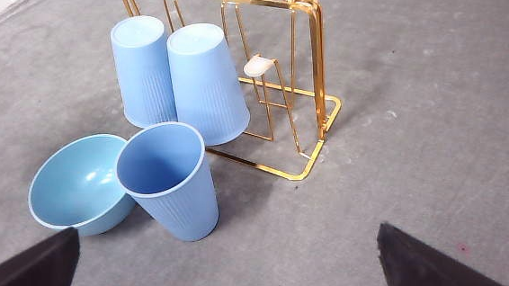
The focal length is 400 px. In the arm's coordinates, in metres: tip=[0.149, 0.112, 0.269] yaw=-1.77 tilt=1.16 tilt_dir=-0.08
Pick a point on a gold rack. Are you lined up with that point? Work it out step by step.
Gold rack: pixel (306, 3)
Where the gripper would land if lowered vertically: below the image
Error right in the image ≈ 0.048 m
Error up in the image ≈ 0.257 m
Image right, in the arm's axes = (cos(yaw), sin(yaw)) = (cos(-1.77), sin(-1.77)) = (-0.198, -0.980)
Image up, in the arm's axes = (-sin(yaw), cos(yaw)) = (0.980, -0.198)
Move = error right * image right + error up * image up = 0.048 * (-0.198, -0.980) + 0.257 * (0.980, -0.198) = (0.242, -0.098) m
New position = tip + move = (0.149, 0.112) + (0.242, -0.098) = (0.391, 0.014) m
Length of the move = sqrt(0.242^2 + (-0.098)^2) = 0.261 m
Lined up (within 0.02 m)? 0.261 >= 0.02, so no
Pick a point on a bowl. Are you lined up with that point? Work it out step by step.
Bowl: pixel (75, 190)
Where the gripper would land if lowered vertically: below the image
Error right in the image ≈ -0.242 m
Error up in the image ≈ 0.225 m
Image right, in the arm's axes = (cos(yaw), sin(yaw)) = (cos(-1.77), sin(-1.77)) = (-0.198, -0.980)
Image up, in the arm's axes = (-sin(yaw), cos(yaw)) = (0.980, -0.198)
Move = error right * image right + error up * image up = -0.242 * (-0.198, -0.980) + 0.225 * (0.980, -0.198) = (0.268, 0.193) m
New position = tip + move = (0.149, 0.112) + (0.268, 0.193) = (0.417, 0.305) m
Length of the move = sqrt(0.268^2 + 0.193^2) = 0.330 m
Lined up (within 0.02 m)? 0.330 >= 0.02, so no
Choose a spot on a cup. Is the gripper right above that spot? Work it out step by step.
Cup: pixel (162, 169)
Where the gripper would land if lowered vertically: below the image
Error right in the image ≈ -0.115 m
Error up in the image ≈ 0.195 m
Image right, in the arm's axes = (cos(yaw), sin(yaw)) = (cos(-1.77), sin(-1.77)) = (-0.198, -0.980)
Image up, in the arm's axes = (-sin(yaw), cos(yaw)) = (0.980, -0.198)
Move = error right * image right + error up * image up = -0.115 * (-0.198, -0.980) + 0.195 * (0.980, -0.198) = (0.214, 0.074) m
New position = tip + move = (0.149, 0.112) + (0.214, 0.074) = (0.363, 0.186) m
Length of the move = sqrt(0.214^2 + 0.074^2) = 0.226 m
Lined up (within 0.02 m)? 0.226 >= 0.02, so no
